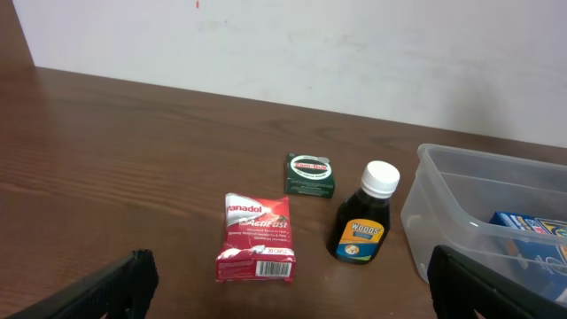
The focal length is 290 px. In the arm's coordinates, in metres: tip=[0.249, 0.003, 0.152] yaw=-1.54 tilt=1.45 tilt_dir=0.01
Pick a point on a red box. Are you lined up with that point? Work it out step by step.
Red box: at (258, 238)
Going straight down, the gripper lands: below the image
Error right in the image ~ -0.005 m
Error up in the image ~ 0.116 m
Image right, in the arm's axes = (cos(yaw), sin(yaw)) = (cos(-1.54), sin(-1.54)) = (0.031, -1.000)
Image up, in the arm's axes = (-sin(yaw), cos(yaw)) = (1.000, 0.031)
Move = error right * image right + error up * image up = -0.005 * (0.031, -1.000) + 0.116 * (1.000, 0.031) = (0.116, 0.009) m
New position = tip + move = (0.249, 0.003) + (0.116, 0.009) = (0.365, 0.012) m
Distance to move = sqrt(0.116**2 + 0.009**2) = 0.116 m
Lined up (within 0.02 m)? 0.116 >= 0.02, so no
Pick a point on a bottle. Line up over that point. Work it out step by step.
Bottle: at (363, 225)
Going straight down, the gripper lands: below the image
Error right in the image ~ 0.089 m
Error up in the image ~ 0.126 m
Image right, in the arm's axes = (cos(yaw), sin(yaw)) = (cos(-1.54), sin(-1.54)) = (0.031, -1.000)
Image up, in the arm's axes = (-sin(yaw), cos(yaw)) = (1.000, 0.031)
Move = error right * image right + error up * image up = 0.089 * (0.031, -1.000) + 0.126 * (1.000, 0.031) = (0.129, -0.085) m
New position = tip + move = (0.249, 0.003) + (0.129, -0.085) = (0.378, -0.082) m
Distance to move = sqrt(0.129**2 + (-0.085)**2) = 0.154 m
Lined up already (within 0.02 m)? 0.154 >= 0.02, so no
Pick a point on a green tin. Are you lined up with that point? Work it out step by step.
Green tin: at (310, 174)
Going straight down, the gripper lands: below the image
Error right in the image ~ 0.053 m
Error up in the image ~ 0.240 m
Image right, in the arm's axes = (cos(yaw), sin(yaw)) = (cos(-1.54), sin(-1.54)) = (0.031, -1.000)
Image up, in the arm's axes = (-sin(yaw), cos(yaw)) = (1.000, 0.031)
Move = error right * image right + error up * image up = 0.053 * (0.031, -1.000) + 0.240 * (1.000, 0.031) = (0.242, -0.046) m
New position = tip + move = (0.249, 0.003) + (0.242, -0.046) = (0.491, -0.043) m
Distance to move = sqrt(0.242**2 + (-0.046)**2) = 0.246 m
Lined up (within 0.02 m)? 0.246 >= 0.02, so no
